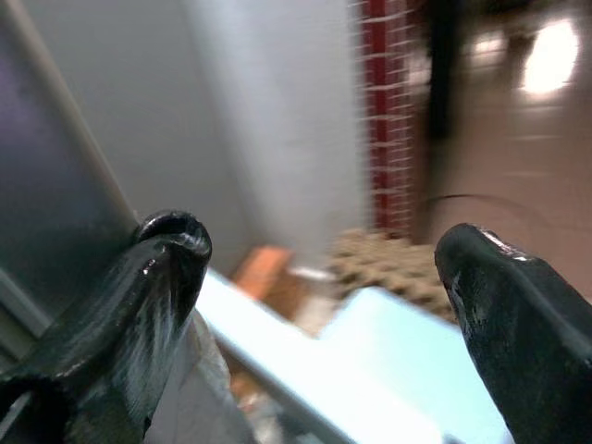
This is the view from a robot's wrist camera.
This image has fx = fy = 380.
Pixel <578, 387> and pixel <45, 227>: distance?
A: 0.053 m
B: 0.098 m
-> B: 0.098 m
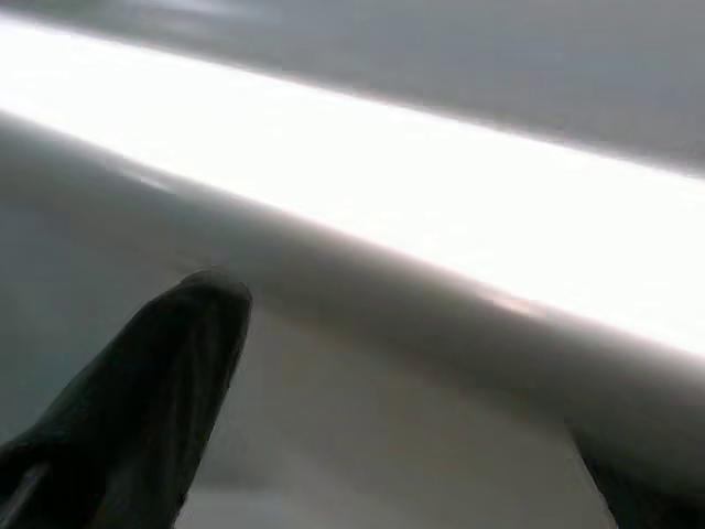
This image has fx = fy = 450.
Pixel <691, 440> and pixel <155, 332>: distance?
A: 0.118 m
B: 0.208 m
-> A: 0.118 m
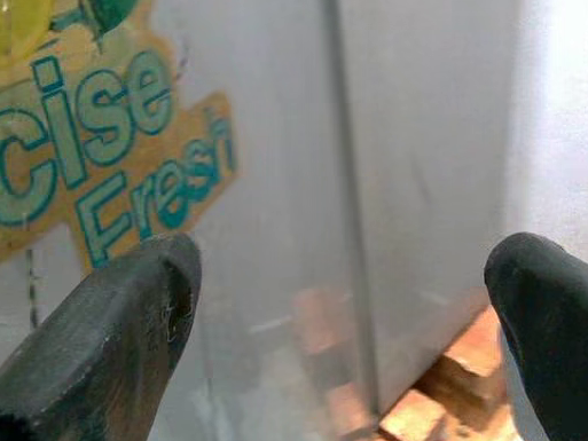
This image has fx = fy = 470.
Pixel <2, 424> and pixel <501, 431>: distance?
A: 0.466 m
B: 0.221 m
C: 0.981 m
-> C: 0.981 m
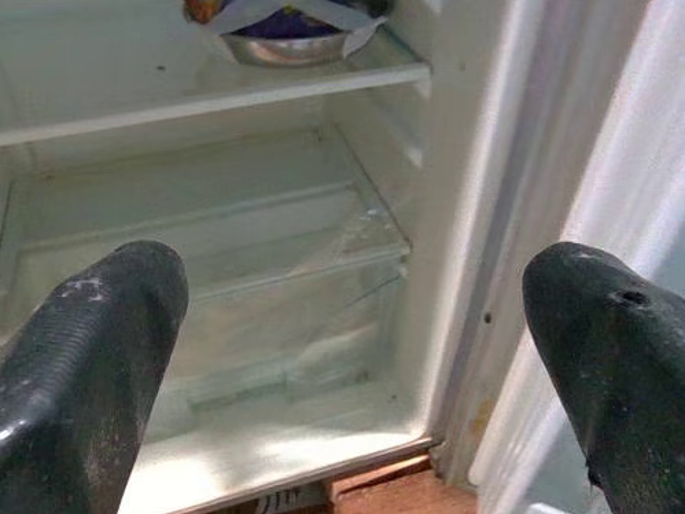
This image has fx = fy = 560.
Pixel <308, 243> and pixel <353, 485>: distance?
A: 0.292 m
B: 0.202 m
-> A: 0.292 m
